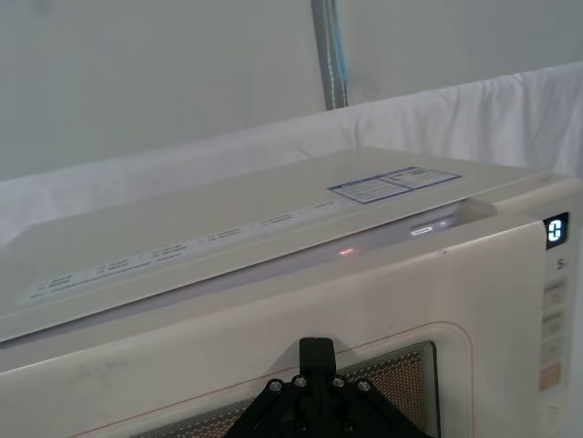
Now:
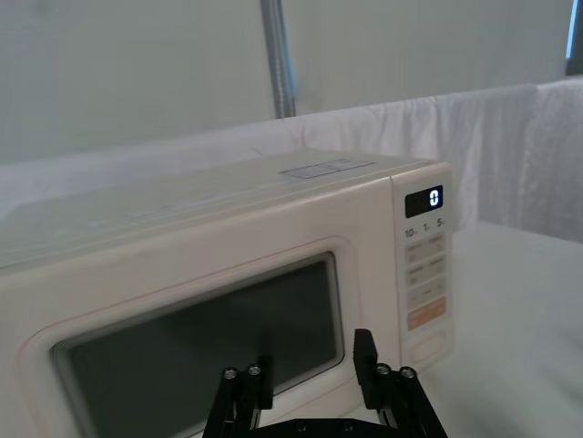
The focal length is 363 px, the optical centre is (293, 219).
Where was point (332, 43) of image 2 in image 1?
[390, 15]
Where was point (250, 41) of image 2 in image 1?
[294, 19]
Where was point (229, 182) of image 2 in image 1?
[263, 204]
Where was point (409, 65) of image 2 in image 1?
[484, 35]
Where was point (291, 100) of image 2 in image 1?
[343, 87]
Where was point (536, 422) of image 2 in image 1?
out of view
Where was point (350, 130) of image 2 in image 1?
[414, 120]
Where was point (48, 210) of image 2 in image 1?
[53, 238]
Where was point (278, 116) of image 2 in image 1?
[327, 104]
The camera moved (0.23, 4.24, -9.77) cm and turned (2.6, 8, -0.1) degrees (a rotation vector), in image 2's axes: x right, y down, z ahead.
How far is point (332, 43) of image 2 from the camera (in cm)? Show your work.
Same point in image 1: (390, 15)
Lens distortion: small
With the camera's turn undone = (390, 15) rotated by (-2.6, -8, 0.1) degrees = (336, 41)
Shift in x = 336 - 332 = 4 px, too small to triangulate
Estimated depth ≈ 92.6 cm
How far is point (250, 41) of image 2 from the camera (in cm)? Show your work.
Same point in image 1: (294, 19)
Lens distortion: small
With the camera's turn undone = (294, 19) rotated by (-2.6, -8, 0.1) degrees = (244, 38)
Shift in x = 244 - 250 = -6 px, too small to triangulate
Estimated depth ≈ 83.1 cm
